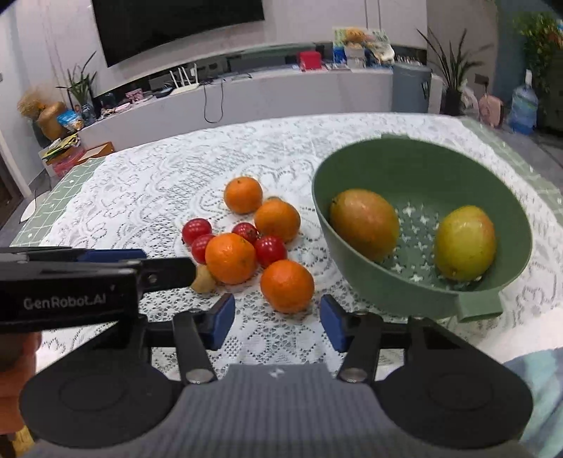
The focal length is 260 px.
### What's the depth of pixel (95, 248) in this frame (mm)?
321mm

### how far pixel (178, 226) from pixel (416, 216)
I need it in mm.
296mm

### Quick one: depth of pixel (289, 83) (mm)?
1476mm

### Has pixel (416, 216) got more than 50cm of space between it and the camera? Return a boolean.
false

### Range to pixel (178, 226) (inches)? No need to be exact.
13in

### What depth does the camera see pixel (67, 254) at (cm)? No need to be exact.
14cm

